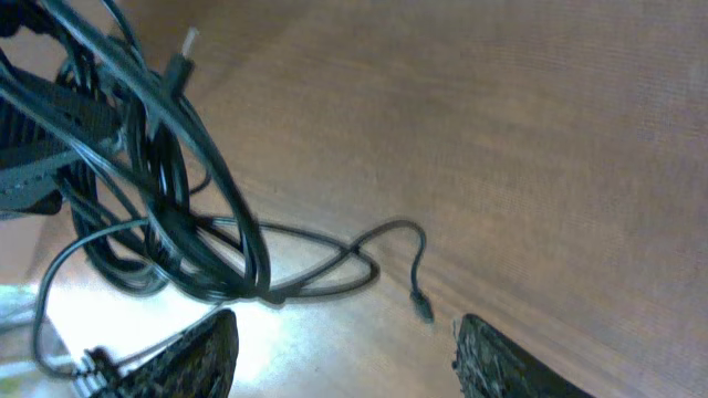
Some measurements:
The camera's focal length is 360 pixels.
depth of point column 320, row 83 - 40.0 cm
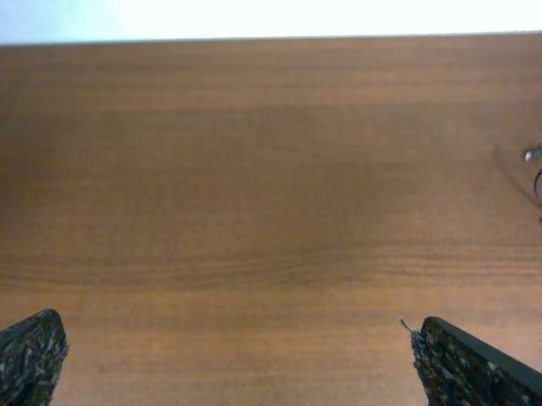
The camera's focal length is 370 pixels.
depth of point column 428, row 19 - 61.7 cm
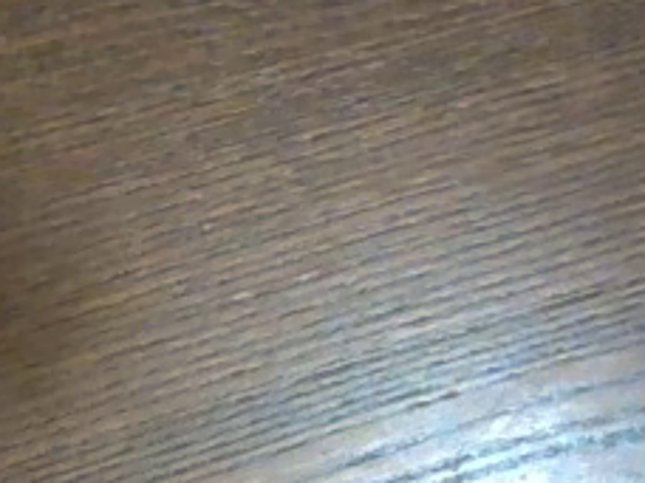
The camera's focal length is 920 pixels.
depth of point column 230, row 86 - 13.0 cm
